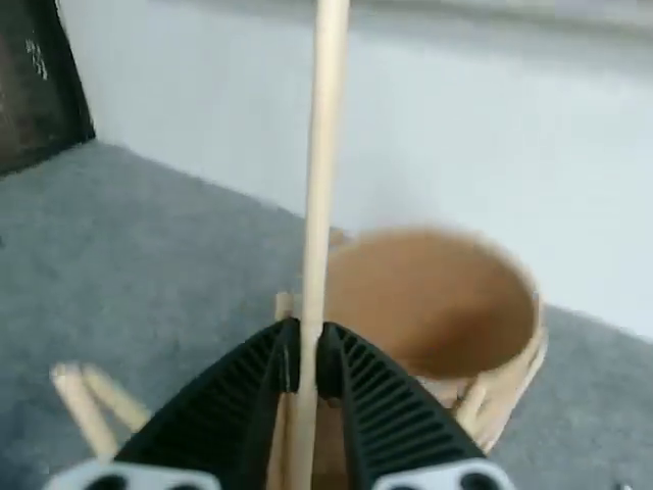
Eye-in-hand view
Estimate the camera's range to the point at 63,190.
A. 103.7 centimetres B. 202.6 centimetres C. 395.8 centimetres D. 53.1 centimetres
D.
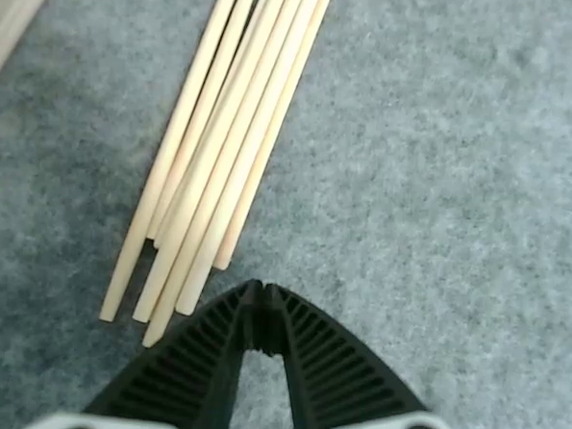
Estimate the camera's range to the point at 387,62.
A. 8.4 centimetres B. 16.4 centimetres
B.
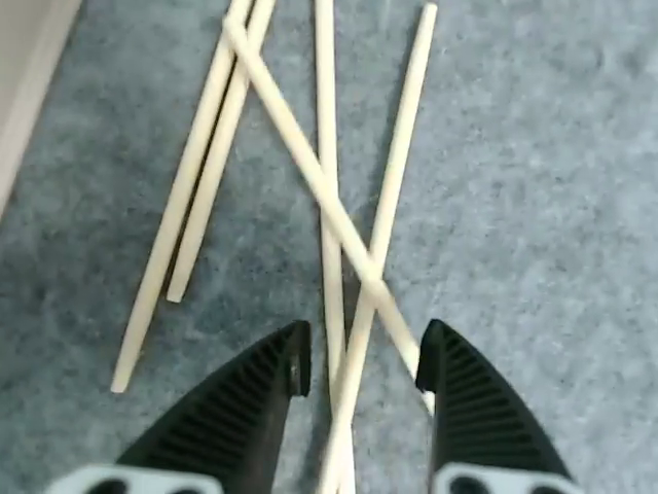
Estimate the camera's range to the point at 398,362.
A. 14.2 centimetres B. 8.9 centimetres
A.
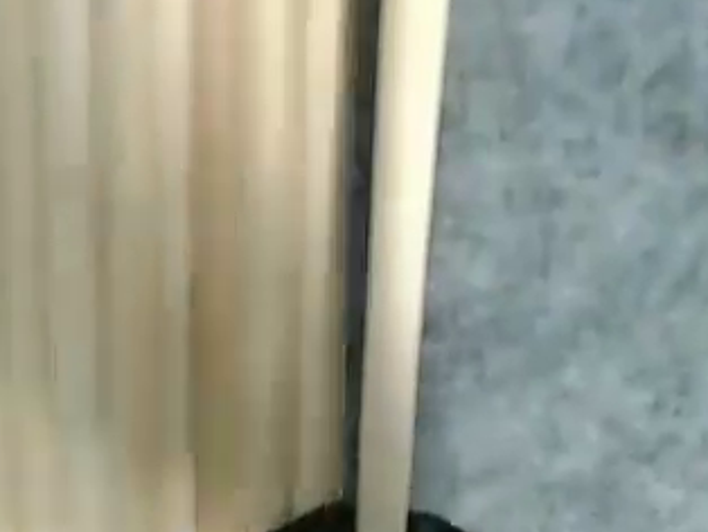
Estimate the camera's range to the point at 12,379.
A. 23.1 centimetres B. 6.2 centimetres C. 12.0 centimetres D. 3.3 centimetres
C.
